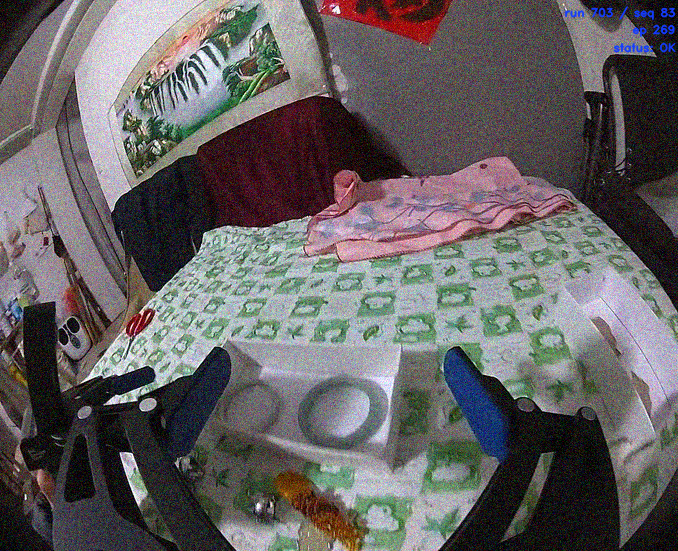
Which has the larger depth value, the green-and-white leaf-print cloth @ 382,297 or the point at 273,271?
The point at 273,271.

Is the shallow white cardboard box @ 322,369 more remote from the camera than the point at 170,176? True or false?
False.

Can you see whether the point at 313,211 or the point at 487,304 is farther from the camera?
The point at 313,211.

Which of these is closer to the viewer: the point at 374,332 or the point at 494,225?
The point at 374,332.

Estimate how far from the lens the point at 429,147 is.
About 0.632 m.

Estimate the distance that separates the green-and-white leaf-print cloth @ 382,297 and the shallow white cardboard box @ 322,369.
About 0.123 m.

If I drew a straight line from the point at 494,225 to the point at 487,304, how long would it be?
About 0.173 m.

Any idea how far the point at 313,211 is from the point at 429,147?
About 0.376 m.

